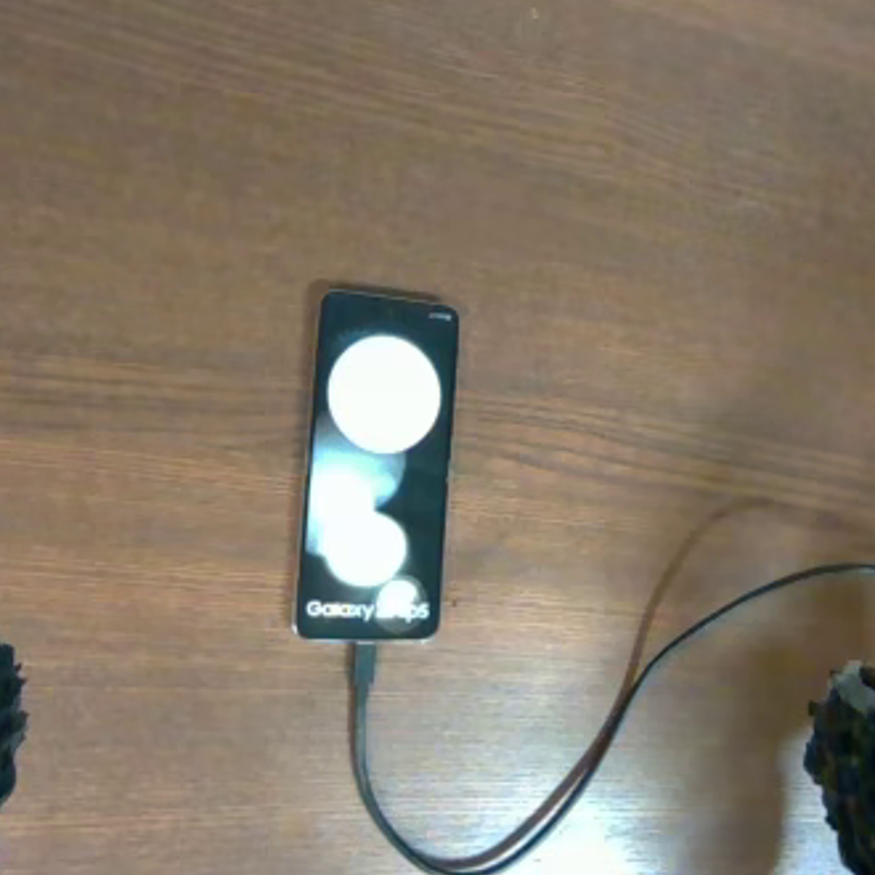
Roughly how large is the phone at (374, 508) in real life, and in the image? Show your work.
Physical size ≈ 16.5 cm
Edges: (365, 640), (391, 296)
Size in the image = √((391 - 365)² + (640 - 296)²) = 345 px
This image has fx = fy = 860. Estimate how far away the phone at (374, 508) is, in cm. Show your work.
Depth = focal length × physical size / size in the image = 860 × 16.5 / 345 = 41.1 cm
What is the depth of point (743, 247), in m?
0.500
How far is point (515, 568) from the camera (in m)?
0.439
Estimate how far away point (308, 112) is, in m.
0.424
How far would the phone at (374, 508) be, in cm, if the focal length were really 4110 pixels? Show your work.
Depth = focal length × physical size / size in the image = 4110 × 16.5 / 345 = 196.6 cm
